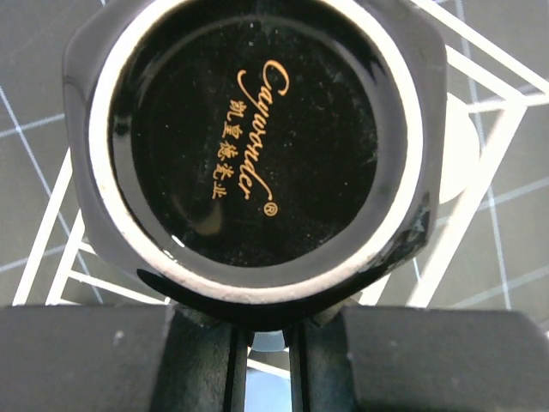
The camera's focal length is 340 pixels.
From the look of it, the surface at (x=266, y=226) is 7.8 centimetres from the camera.
In camera coordinates, the surface at (x=228, y=70) has a depth of 7.5 centimetres.
From the viewpoint of this photo, the surface at (x=188, y=263) is 7.1 centimetres away.
Measured from the camera, the surface at (x=419, y=370) is 3.0 centimetres away.
Looking through the camera, the surface at (x=362, y=117) is about 7.4 centimetres away.
Measured in 3D, the distance from the surface at (x=317, y=240) to the surface at (x=16, y=157) is 31.7 centimetres.
